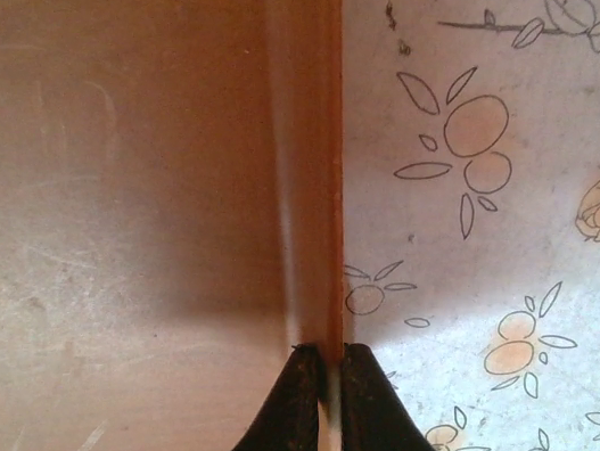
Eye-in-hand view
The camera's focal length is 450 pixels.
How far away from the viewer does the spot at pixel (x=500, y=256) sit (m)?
0.093
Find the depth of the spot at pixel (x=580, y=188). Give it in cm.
8.7
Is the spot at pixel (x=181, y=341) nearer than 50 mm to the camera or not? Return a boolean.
False
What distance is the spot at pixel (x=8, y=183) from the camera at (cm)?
8.0
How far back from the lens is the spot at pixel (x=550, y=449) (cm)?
12.4
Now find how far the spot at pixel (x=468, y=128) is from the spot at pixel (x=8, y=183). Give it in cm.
8.3
